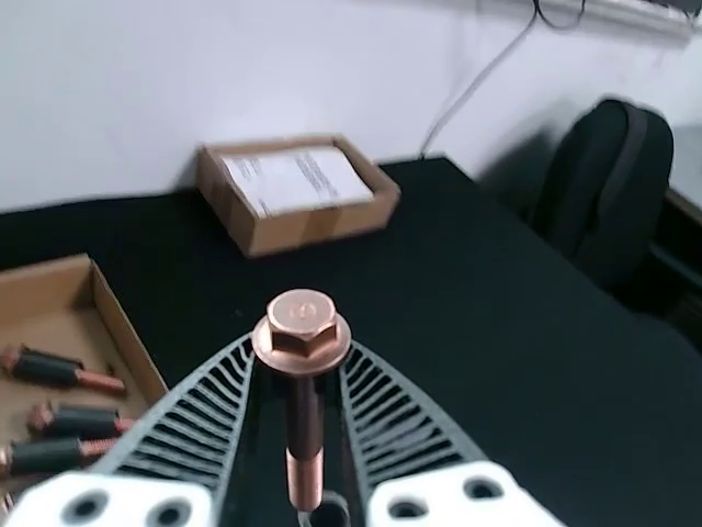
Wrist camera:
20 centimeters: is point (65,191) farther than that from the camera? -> yep
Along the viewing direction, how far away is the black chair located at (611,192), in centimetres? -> 102.2
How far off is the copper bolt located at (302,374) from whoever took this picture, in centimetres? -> 10.7
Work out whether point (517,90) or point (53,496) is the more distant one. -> point (517,90)
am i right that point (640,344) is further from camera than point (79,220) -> yep
